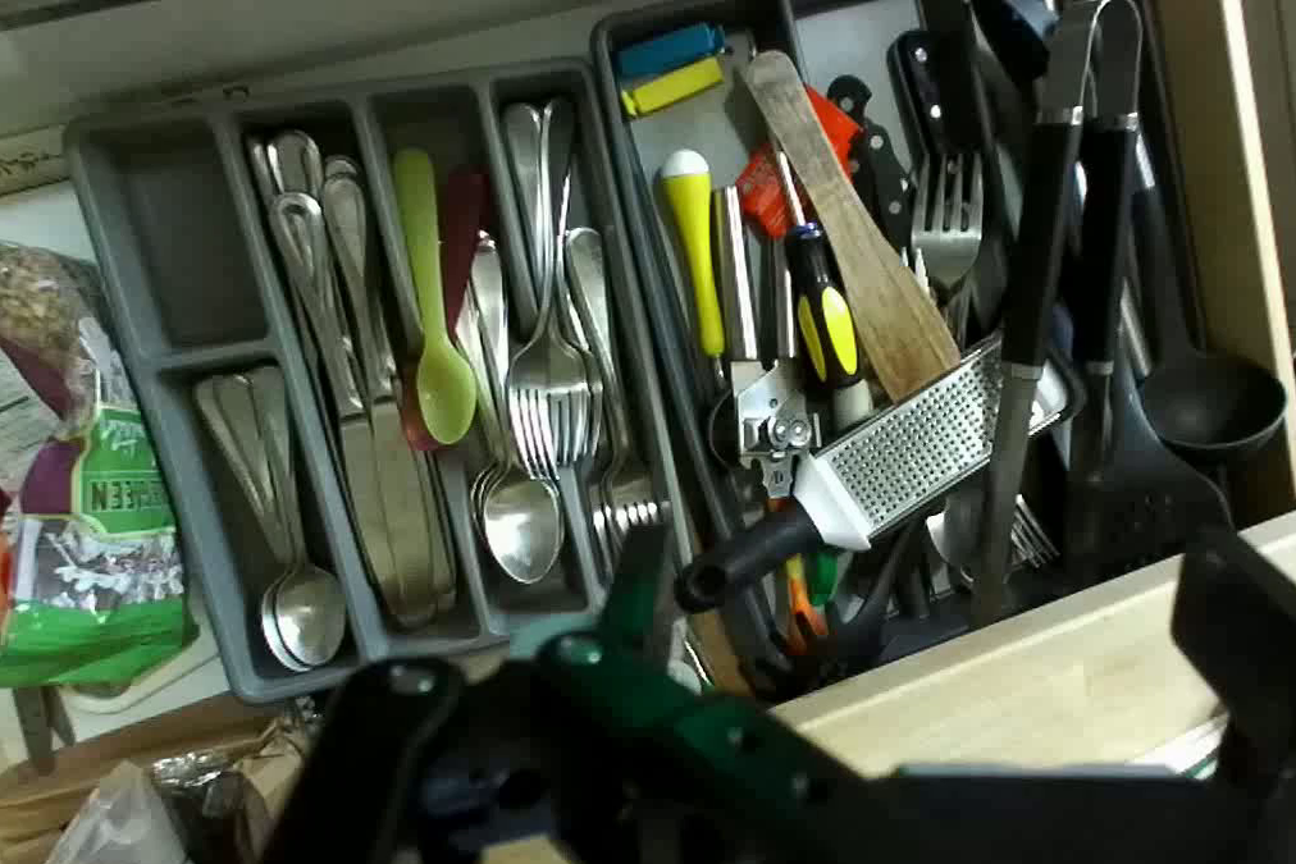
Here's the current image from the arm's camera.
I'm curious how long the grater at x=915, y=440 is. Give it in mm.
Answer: 133 millimetres
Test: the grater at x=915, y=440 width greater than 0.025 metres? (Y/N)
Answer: Y
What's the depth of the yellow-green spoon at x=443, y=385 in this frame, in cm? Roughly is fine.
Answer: 52 centimetres
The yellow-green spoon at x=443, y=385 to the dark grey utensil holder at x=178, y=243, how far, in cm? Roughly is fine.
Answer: 15 centimetres
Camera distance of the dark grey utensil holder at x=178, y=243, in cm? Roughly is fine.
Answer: 49 centimetres
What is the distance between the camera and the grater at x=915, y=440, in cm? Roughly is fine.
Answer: 56 centimetres
